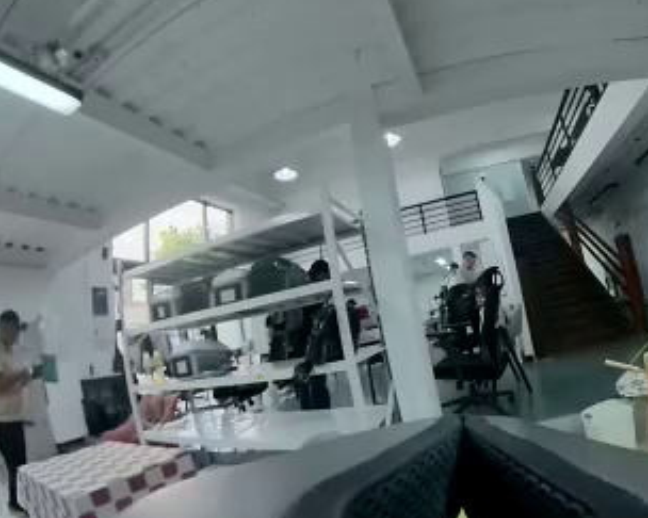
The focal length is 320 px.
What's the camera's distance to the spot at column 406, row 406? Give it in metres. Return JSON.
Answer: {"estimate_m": 1.92}
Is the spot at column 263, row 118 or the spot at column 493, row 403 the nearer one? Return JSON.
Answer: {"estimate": "spot at column 493, row 403"}
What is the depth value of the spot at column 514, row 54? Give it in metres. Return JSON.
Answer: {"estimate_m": 1.83}
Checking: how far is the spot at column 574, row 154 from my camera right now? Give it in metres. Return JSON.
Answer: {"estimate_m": 3.50}
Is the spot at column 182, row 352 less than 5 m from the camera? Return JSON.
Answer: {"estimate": true}
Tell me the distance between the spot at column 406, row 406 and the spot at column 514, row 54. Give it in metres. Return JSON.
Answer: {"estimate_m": 2.64}
